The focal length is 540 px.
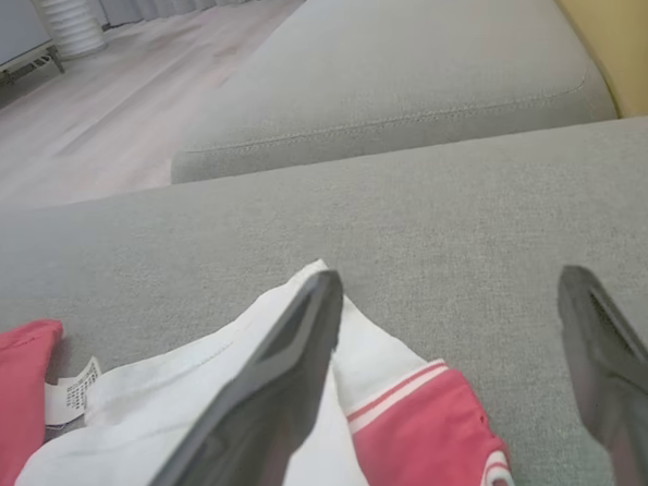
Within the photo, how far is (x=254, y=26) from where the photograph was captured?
2.963 m

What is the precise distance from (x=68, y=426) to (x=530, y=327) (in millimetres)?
223

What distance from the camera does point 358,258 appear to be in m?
0.316

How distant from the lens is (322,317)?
9.6 centimetres

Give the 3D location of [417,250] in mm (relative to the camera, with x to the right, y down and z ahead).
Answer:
(54, 4, 306)

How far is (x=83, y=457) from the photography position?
22.4 cm

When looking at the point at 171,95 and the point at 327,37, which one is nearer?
the point at 327,37

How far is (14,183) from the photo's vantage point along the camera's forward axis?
1.833m

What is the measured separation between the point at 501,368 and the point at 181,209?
1.019 feet

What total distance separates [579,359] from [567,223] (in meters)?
0.225

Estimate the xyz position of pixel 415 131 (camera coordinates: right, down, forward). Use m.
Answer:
(0.103, -0.126, 0.599)

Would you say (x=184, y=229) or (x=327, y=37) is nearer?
(x=184, y=229)

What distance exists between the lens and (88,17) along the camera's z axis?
11.124ft

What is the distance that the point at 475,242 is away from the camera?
0.295 metres

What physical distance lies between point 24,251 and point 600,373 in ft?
1.598

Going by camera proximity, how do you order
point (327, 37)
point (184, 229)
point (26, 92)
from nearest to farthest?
point (184, 229), point (327, 37), point (26, 92)

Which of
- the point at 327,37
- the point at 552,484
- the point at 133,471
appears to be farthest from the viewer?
the point at 327,37

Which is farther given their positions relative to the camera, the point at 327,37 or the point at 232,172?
the point at 327,37

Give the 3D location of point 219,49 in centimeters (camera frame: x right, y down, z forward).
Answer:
(-47.8, -91.5, 269.6)

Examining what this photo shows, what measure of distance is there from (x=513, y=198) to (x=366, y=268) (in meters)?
0.104

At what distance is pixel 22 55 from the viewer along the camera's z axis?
9.477 feet

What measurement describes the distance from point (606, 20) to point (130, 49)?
10.228 feet

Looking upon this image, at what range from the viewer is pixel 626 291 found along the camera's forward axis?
230 millimetres
